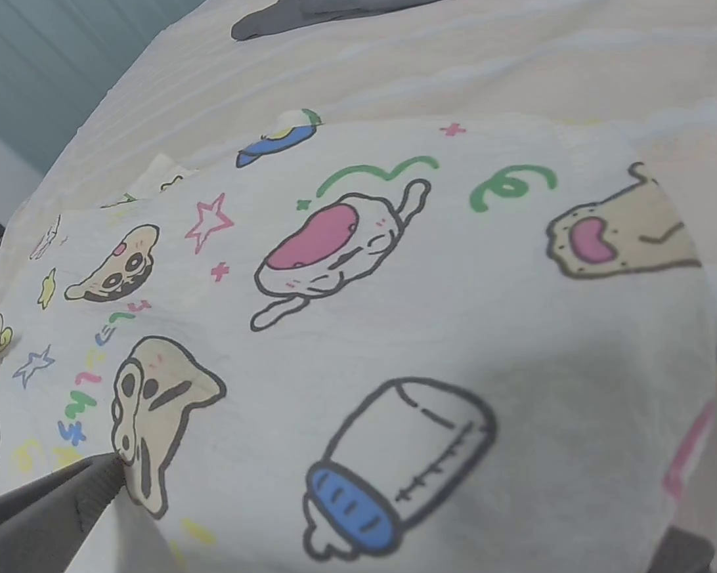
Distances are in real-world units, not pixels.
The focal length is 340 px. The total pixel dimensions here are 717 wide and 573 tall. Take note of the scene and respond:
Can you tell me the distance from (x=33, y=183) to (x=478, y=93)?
7.917ft

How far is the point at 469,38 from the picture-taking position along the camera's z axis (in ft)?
0.633

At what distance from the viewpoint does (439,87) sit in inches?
6.77

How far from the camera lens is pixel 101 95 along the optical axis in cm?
123.8

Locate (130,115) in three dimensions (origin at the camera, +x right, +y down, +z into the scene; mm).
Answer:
(-311, -250, 380)

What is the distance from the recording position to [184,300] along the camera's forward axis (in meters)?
0.124

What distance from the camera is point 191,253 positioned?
5.44 inches

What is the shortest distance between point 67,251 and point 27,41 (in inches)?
72.74

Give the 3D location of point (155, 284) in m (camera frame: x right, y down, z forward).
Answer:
(-0.089, -0.001, 0.133)

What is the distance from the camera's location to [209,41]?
44.5 cm

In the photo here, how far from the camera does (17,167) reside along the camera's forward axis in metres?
1.285

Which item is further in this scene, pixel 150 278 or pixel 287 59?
pixel 287 59

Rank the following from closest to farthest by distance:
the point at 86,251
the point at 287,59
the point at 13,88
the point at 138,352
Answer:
1. the point at 138,352
2. the point at 86,251
3. the point at 287,59
4. the point at 13,88

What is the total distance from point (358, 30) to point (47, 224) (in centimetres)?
40.6

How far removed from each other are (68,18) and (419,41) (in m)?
1.751

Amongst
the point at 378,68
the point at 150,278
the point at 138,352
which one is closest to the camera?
the point at 138,352

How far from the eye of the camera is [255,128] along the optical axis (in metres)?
0.212

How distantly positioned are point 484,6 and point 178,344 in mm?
300

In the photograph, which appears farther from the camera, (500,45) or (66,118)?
(66,118)

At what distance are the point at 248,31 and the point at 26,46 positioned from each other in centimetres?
168.2

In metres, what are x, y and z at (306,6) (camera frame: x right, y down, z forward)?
(-0.037, -0.286, 0.286)

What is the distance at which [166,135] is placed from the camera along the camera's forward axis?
27.1 centimetres

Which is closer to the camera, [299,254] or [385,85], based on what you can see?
[299,254]
